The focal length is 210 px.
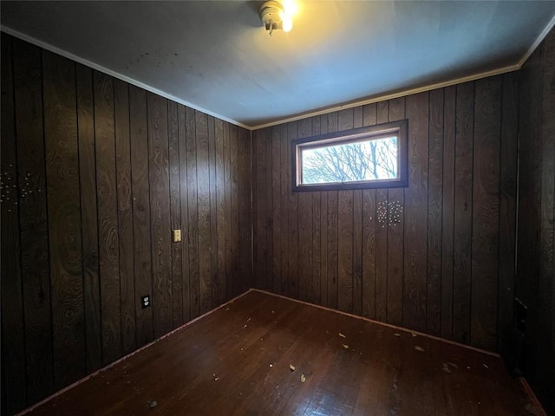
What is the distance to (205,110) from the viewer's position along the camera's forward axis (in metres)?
2.30

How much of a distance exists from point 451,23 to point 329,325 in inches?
95.4

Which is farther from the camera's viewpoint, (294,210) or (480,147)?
(294,210)

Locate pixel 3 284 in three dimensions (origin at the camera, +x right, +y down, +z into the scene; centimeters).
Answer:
(-152, 43, 117)

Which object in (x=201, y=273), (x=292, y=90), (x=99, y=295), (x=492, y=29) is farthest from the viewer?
(x=201, y=273)

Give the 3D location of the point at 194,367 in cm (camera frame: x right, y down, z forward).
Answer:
(-62, 119, 157)

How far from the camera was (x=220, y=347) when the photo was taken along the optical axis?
1788 millimetres

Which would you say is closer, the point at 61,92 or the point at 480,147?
the point at 61,92

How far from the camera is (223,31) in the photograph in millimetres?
1229

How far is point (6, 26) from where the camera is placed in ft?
3.77

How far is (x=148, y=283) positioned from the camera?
1.85 m

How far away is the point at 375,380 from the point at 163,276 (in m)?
1.88

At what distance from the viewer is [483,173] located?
65.8 inches

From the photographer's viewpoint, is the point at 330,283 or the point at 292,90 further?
the point at 330,283

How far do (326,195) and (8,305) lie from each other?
2.47 meters

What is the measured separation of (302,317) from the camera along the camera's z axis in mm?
2240

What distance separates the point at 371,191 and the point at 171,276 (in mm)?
2114

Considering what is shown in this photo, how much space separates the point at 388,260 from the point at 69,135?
2.72 meters

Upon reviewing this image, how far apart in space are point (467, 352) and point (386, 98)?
227cm

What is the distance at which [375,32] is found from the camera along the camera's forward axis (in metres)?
1.24

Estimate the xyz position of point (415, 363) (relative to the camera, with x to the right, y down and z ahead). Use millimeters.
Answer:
(1034, 1164, 1577)

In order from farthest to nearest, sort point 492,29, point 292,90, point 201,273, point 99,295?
point 201,273 → point 292,90 → point 99,295 → point 492,29

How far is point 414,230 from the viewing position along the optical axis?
193 centimetres
